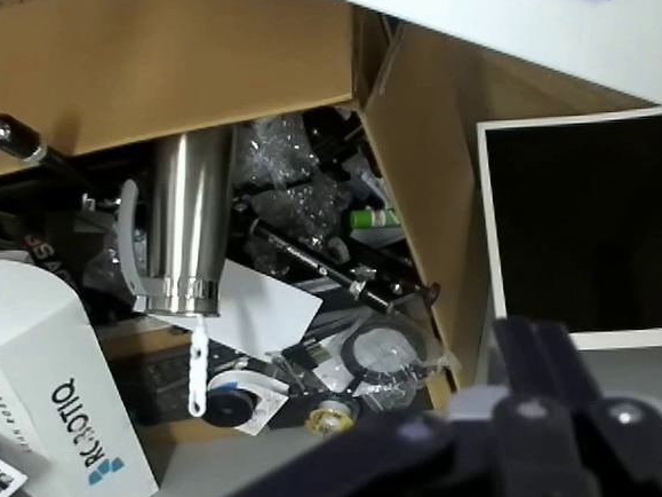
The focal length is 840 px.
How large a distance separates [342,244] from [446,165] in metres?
0.177

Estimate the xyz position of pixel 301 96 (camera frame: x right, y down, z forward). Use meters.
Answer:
(-0.027, -0.143, 0.806)

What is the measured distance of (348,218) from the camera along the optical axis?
3.597 ft

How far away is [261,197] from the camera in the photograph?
1019mm

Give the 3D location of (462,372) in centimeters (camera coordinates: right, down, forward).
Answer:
(18.0, 17.0, 113.3)

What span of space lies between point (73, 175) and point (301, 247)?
27.0 centimetres

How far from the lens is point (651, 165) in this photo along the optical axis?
1.149 m

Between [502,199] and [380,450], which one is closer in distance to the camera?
[380,450]

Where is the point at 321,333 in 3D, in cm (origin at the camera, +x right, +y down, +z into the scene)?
(-1.1, 11.1, 108.5)

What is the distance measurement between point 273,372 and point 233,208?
25.0cm

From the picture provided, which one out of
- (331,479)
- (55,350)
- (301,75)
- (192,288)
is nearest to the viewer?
(331,479)

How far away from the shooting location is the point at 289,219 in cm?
106.1

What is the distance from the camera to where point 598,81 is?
0.495m

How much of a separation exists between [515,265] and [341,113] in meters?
0.319

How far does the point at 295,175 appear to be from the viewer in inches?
40.28

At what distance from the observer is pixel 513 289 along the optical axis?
3.589ft

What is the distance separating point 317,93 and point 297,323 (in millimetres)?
370

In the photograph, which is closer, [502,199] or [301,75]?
[301,75]

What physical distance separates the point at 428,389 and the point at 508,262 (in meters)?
0.206

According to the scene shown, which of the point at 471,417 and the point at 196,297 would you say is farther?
the point at 196,297

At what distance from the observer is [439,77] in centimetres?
106.7

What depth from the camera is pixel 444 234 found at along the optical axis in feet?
3.489

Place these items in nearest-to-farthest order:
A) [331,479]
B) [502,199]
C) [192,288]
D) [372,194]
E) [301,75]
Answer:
[331,479] → [301,75] → [192,288] → [372,194] → [502,199]
